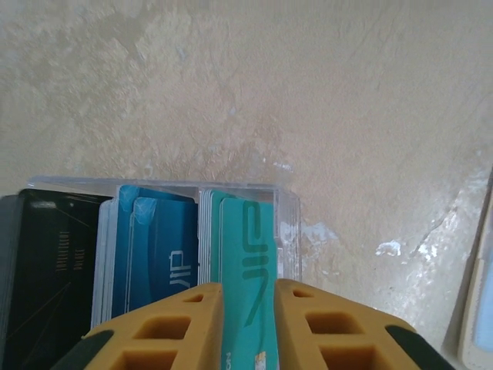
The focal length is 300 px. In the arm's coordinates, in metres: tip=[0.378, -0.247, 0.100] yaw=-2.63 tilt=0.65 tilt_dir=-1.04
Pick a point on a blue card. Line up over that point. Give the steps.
Blue card: pixel (154, 247)
Where the gripper would land: (247, 276)
Gap right in the image ≈ -0.037 m
Gap up in the image ≈ 0.013 m
Image right, in the arm's axes = (cos(yaw), sin(yaw)) = (cos(-2.63), sin(-2.63)) = (-0.872, -0.490)
Image up, in the arm's axes = (-sin(yaw), cos(yaw)) = (0.490, -0.872)
Move = gap right × image right + gap up × image up = -0.037 × (-0.872, -0.490) + 0.013 × (0.490, -0.872) = (0.039, 0.007) m
Goal = tip + move = (0.378, -0.247) + (0.039, 0.007) = (0.417, -0.240) m
Distance to move = √(0.039² + 0.007²) = 0.040 m
Lined up already (within 0.02 m)? 0.040 ≥ 0.02, so no
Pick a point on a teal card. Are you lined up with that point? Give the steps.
Teal card: pixel (246, 231)
Where the gripper would land: (247, 276)
Gap right in the image ≈ 0.000 m
Gap up in the image ≈ 0.021 m
Image right, in the arm's axes = (cos(yaw), sin(yaw)) = (cos(-2.63), sin(-2.63)) = (-0.872, -0.490)
Image up, in the arm's axes = (-sin(yaw), cos(yaw)) = (0.490, -0.872)
Move = gap right × image right + gap up × image up = 0.000 × (-0.872, -0.490) + 0.021 × (0.490, -0.872) = (0.010, -0.018) m
Goal = tip + move = (0.378, -0.247) + (0.010, -0.018) = (0.388, -0.265) m
Distance to move = √(0.010² + (-0.018)²) = 0.021 m
Lined up (within 0.02 m)? 0.021 ≥ 0.02, so no
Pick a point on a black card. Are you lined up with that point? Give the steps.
Black card: pixel (46, 262)
Where the gripper would land: (247, 276)
Gap right in the image ≈ -0.073 m
Gap up in the image ≈ 0.008 m
Image right, in the arm's axes = (cos(yaw), sin(yaw)) = (cos(-2.63), sin(-2.63)) = (-0.872, -0.490)
Image up, in the arm's axes = (-sin(yaw), cos(yaw)) = (0.490, -0.872)
Move = gap right × image right + gap up × image up = -0.073 × (-0.872, -0.490) + 0.008 × (0.490, -0.872) = (0.068, 0.029) m
Goal = tip + move = (0.378, -0.247) + (0.068, 0.029) = (0.446, -0.218) m
Distance to move = √(0.068² + 0.029²) = 0.074 m
Lined up (within 0.02 m)? 0.074 ≥ 0.02, so no
